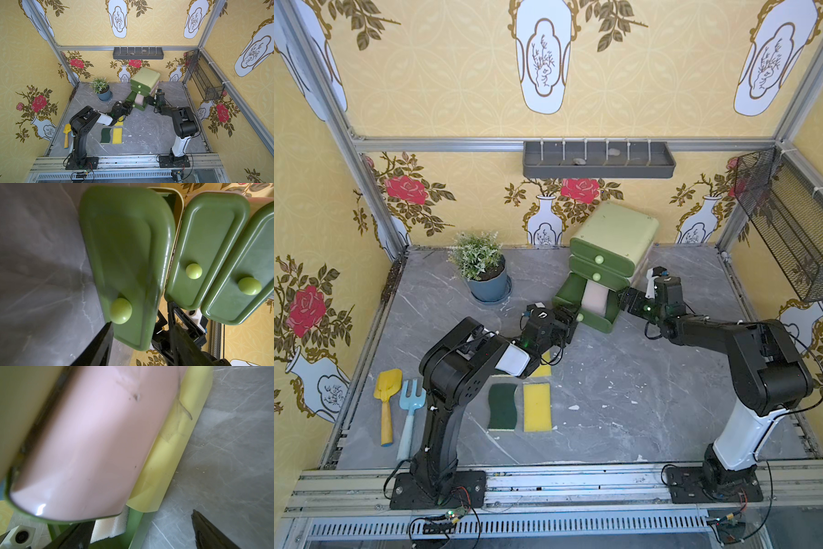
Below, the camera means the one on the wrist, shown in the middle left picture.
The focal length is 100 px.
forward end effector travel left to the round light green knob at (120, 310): 0.9 cm
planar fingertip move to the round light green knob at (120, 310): left by 1.9 cm and up by 1.1 cm
